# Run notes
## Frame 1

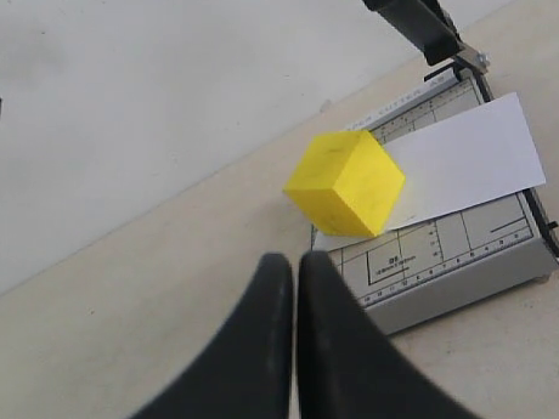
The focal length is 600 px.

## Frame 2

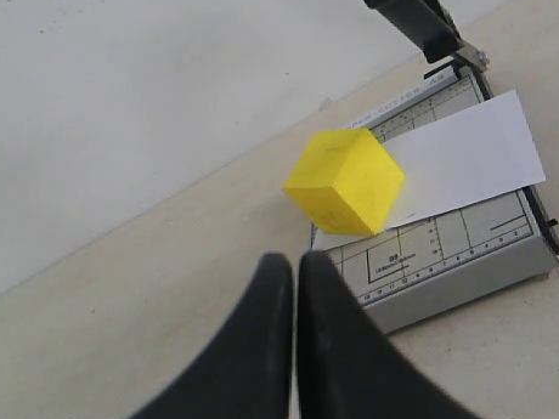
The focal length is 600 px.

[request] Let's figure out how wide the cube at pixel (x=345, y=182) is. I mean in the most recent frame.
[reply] Somewhere near 8.3 cm.
